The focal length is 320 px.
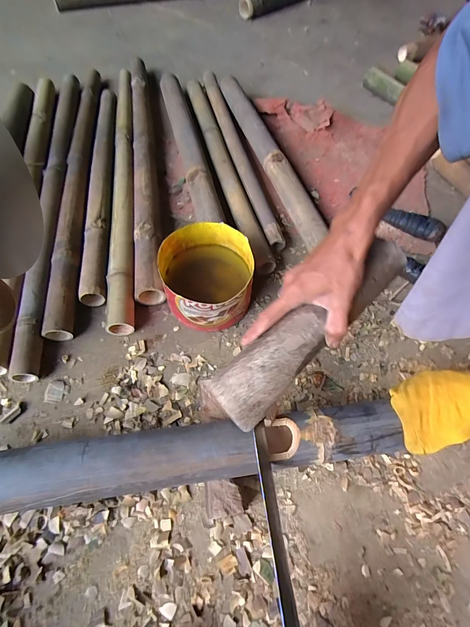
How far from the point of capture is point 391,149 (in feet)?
1.009

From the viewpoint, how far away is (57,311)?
49.3 cm

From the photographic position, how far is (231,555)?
0.379m

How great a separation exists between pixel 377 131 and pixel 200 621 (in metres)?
0.976

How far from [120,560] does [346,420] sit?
312 millimetres

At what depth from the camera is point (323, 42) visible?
3.328 ft

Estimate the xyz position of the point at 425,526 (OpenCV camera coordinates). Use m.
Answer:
(0.237, 0.266, 0.399)

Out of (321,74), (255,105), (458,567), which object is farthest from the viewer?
(321,74)

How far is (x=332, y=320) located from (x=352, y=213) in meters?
0.109

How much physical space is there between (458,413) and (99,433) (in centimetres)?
45.4

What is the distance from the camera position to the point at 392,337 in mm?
531

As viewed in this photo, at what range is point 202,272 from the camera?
0.560 metres

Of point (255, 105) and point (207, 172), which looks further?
point (255, 105)

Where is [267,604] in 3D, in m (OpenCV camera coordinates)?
(0.036, 0.324, 0.356)

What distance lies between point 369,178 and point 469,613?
1.617 ft

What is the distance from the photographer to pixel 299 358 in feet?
1.096

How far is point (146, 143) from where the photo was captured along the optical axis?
0.708 meters

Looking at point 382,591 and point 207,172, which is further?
point 207,172

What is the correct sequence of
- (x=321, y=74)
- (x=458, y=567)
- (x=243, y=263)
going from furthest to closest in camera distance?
(x=321, y=74), (x=243, y=263), (x=458, y=567)

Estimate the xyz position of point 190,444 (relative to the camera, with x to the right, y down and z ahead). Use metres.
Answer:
(-0.050, 0.147, 0.359)

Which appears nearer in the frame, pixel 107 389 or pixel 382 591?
pixel 382 591

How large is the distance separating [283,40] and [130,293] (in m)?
1.021

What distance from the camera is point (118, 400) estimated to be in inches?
18.40
